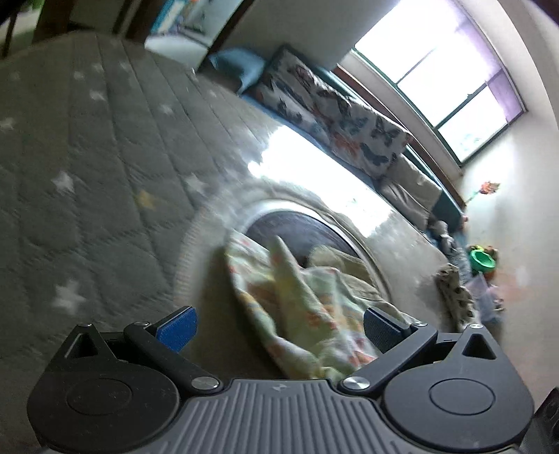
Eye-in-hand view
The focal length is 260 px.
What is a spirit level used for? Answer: A spirit level is used to check whether a surface is perfectly horizontal or vertical.
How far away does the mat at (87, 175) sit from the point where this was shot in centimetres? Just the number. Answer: 17
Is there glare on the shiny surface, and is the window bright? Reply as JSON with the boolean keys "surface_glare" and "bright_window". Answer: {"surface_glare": true, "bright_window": true}
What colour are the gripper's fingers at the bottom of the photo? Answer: The gripper's fingers are black.
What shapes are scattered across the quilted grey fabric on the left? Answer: It has small, pale star shapes scattered across it.
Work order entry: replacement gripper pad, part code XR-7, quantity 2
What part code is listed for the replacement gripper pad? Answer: XR-7
